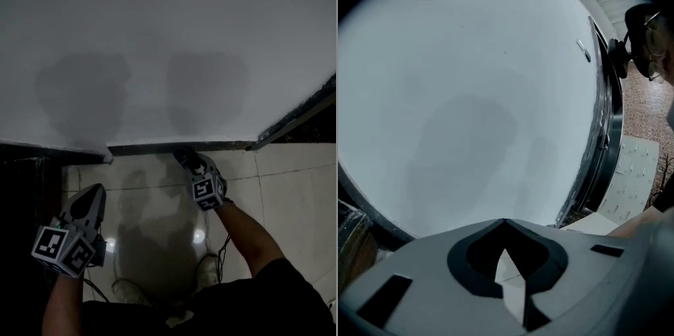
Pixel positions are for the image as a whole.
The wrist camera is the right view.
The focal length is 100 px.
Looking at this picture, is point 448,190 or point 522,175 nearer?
point 448,190

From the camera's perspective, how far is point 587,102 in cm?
41.4

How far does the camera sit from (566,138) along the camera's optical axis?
1.279ft

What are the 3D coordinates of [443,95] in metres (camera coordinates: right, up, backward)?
(-0.139, 0.161, -0.168)

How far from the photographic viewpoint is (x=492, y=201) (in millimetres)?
307

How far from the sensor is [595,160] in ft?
3.708

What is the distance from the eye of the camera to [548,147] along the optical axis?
0.351m

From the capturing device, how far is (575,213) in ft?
4.184

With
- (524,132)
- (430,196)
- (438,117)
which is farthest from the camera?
(524,132)

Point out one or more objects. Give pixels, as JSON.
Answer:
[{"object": "small fitting", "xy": [583, 48]}]

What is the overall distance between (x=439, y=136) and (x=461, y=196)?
168 mm

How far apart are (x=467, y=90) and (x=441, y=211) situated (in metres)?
0.323

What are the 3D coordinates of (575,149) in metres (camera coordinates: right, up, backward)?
(0.361, 0.092, -0.448)

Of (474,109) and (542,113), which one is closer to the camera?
(474,109)

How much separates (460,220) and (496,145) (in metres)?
0.256

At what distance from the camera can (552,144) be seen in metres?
0.359

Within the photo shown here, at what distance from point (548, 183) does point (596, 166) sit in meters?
1.340

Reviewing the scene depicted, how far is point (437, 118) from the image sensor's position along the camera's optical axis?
17.9 centimetres
